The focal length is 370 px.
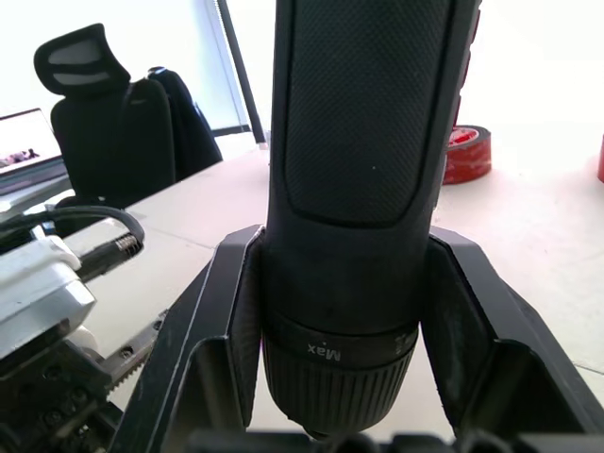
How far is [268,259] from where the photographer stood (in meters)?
0.08

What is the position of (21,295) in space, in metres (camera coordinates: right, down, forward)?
(-0.084, 0.022, 0.108)

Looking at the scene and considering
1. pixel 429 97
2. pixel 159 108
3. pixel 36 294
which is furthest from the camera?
pixel 159 108

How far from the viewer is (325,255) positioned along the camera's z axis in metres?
0.07

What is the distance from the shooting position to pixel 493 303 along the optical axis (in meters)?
0.06

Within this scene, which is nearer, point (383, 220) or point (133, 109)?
point (383, 220)

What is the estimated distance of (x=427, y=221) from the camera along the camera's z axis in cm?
7.1

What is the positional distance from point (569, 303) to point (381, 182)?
278 mm

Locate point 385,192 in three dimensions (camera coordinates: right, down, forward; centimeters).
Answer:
(1.5, -0.5, 6.5)

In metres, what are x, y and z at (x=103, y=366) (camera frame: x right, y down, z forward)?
(-0.086, 0.062, 0.157)

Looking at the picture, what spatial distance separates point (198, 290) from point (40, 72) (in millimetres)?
1270

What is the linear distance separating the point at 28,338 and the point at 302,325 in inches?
3.62

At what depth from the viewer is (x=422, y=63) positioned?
58mm

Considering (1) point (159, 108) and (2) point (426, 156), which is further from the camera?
(1) point (159, 108)

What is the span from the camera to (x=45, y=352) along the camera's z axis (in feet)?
0.46

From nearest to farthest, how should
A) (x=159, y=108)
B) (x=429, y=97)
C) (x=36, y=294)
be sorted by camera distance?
(x=429, y=97)
(x=36, y=294)
(x=159, y=108)

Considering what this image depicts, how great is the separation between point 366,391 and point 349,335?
1.7 cm

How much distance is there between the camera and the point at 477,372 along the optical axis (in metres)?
0.06

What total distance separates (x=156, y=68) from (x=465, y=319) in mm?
1122

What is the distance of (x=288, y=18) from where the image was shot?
0.06 m

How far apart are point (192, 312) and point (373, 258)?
34 mm

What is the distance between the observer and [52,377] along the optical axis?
14.0cm

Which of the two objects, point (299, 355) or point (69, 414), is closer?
point (299, 355)
